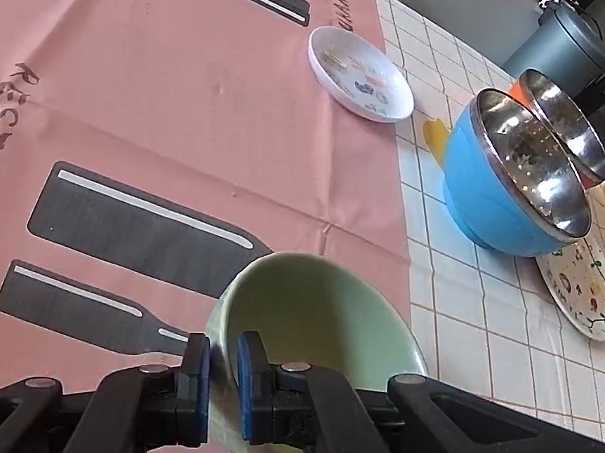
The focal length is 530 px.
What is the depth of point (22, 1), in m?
0.295
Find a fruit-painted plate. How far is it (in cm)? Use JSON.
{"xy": [578, 289], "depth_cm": 39.0}
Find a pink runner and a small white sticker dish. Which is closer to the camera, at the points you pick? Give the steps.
Pink runner: pixel (123, 89), depth ~ 29.0 cm
Small white sticker dish: pixel (360, 74), depth ~ 40.1 cm
Compare the depths: 29.0 < 40.1
Closer: pink runner
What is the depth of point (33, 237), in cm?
22.1
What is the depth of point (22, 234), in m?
0.219
